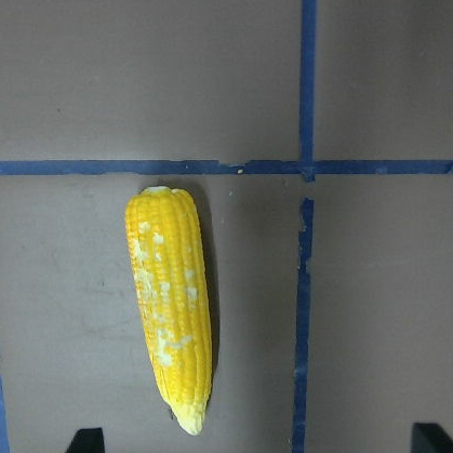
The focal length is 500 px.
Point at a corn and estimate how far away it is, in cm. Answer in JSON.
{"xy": [162, 224], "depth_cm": 31.8}
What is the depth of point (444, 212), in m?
0.363
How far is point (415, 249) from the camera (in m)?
0.370
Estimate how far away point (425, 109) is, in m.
0.346
